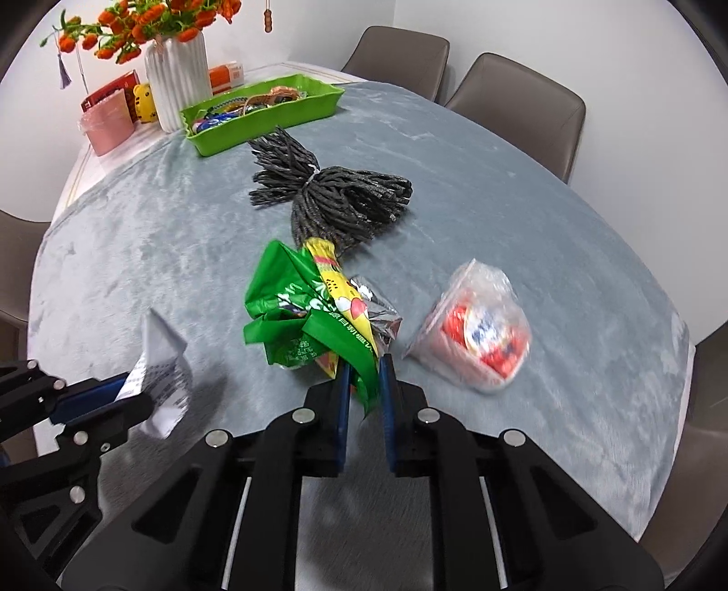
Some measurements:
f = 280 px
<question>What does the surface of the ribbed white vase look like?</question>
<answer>Vertical ridges</answer>
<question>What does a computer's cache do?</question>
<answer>It keeps recently or often used data close at hand so it can be reached more quickly.</answer>
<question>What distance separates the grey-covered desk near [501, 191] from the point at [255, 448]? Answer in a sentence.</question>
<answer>The actual distance between the grey-covered desk near [501, 191] and the point at [255, 448] is close to 35.2 cm.</answer>
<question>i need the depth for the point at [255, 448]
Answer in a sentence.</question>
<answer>The point at [255, 448] lies at roughly 6.8 cm from the camera.</answer>
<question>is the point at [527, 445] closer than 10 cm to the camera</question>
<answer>Yes</answer>
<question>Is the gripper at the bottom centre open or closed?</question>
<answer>It is mostly closed, with its fingertips close together around the crumpled packaging.</answer>
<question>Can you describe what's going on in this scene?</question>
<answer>A black gripper is reaching over a table with a mottled grey top, with crumpled packaging at its fingertips. Nearby are a bundle of dark strands and a clear plastic bag with something red and white inside, while another gripper at the left holds a piece of white paper. Orange flowers in a vase, a green tray and several chairs are in the background.</answer>
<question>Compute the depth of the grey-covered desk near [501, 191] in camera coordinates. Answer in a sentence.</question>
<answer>The estimated depth of the grey-covered desk near [501, 191] from the camera is 30.0 cm.</answer>
